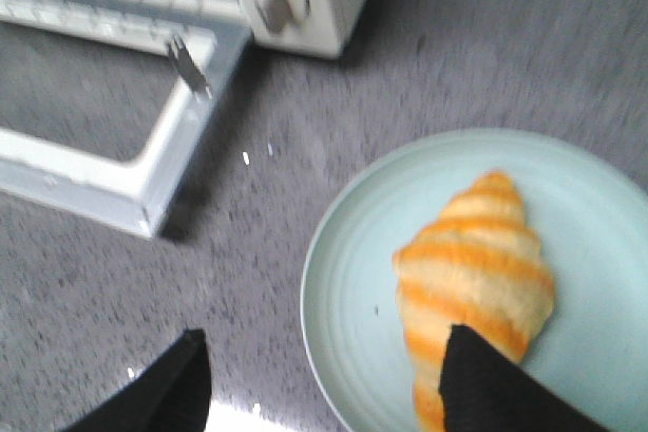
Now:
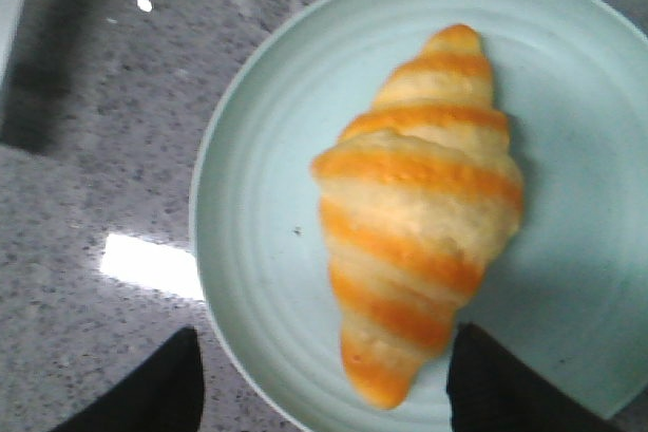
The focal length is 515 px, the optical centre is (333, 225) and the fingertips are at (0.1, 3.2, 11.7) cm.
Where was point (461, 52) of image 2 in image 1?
[500, 187]
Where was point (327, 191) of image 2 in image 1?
[407, 272]
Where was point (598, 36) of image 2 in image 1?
[599, 184]
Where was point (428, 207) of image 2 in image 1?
[485, 282]
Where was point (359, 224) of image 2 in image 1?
[433, 294]
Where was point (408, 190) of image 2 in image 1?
[471, 269]
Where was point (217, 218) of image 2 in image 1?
[317, 296]
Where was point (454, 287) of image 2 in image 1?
[507, 347]
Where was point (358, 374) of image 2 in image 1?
[429, 419]
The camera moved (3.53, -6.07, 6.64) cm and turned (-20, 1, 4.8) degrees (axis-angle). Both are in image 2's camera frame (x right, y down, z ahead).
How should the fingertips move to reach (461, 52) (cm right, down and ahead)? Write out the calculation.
Same point in image 1: (500, 187)
Lens distortion: small
Without the rotation = (500, 187) rotated by (20, -1, -4.8) degrees = (494, -21)
Disparity in y = -21 − 52 = -73 px
Pixels from centre = -21 − 225 = -246 px
Depth = (focal length × move down − pixels from centre × move ahead) / disparity = (515 × (-6.07) − (-246) × 6.64) / (-73) = (-3126.05 − (-1633.44)) / (-73) = -1492.61 / (-73) = 20.4 cm
Right of the camera = (x − centre x) × depth / focal length = (461 − 333) × 20.4 / 515 = 5.1 cm
Down from the camera = (y − centre y) × depth / focal length = (52 − 225) × 20.4 / 515 = -6.9 cm
Offset = (right, down, depth) − fingertips = (5.1, -6.9, 20.4) − (0.1, 3.2, 11.7) = (5.0, -10.1, 8.7) cm
Between the fingers? no
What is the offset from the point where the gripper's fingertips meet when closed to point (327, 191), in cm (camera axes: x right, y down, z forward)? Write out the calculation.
Same point in image 1: (407, 272)
Lens distortion: small
Without the rotation = (407, 272) rotated by (20, -1, -4.8) degrees = (396, 83)
Disparity in y = 83 − 191 = -108 px
Pixels from centre = 83 − 225 = -142 px
Depth = (focal length × move down − pixels from centre × move ahead) / disparity = (515 × (-6.07) − (-142) × 6.64) / (-108) = (-3126.05 − (-942.88)) / (-108) = -2183.17 / (-108) = 20.2 cm
Right of the camera = (x − centre x) × depth / focal length = (327 − 333) × 20.2 / 515 = -0.2 cm
Down from the camera = (y − centre y) × depth / focal length = (191 − 225) × 20.2 / 515 = -1.3 cm
Offset = (right, down, depth) − fingertips = (-0.2, -1.3, 20.2) − (0.1, 3.2, 11.7) = (-0.3, -4.5, 8.5) cm
Between the fingers? no
